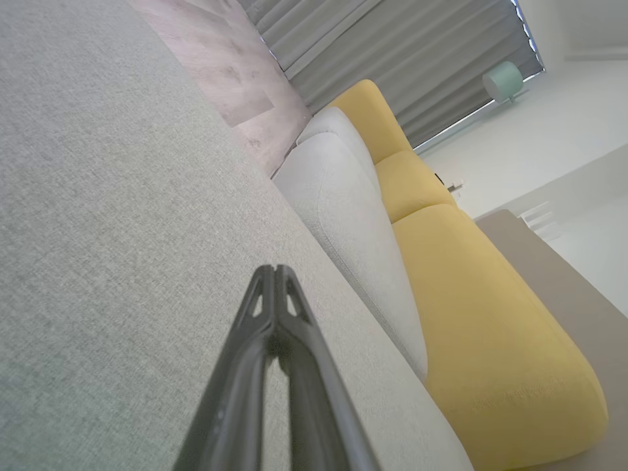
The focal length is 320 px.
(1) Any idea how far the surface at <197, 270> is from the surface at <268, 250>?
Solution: 10.1 cm
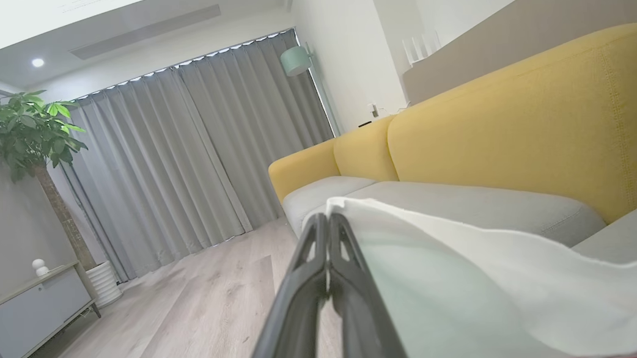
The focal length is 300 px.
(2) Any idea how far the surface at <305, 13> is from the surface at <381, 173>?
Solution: 210.0 cm
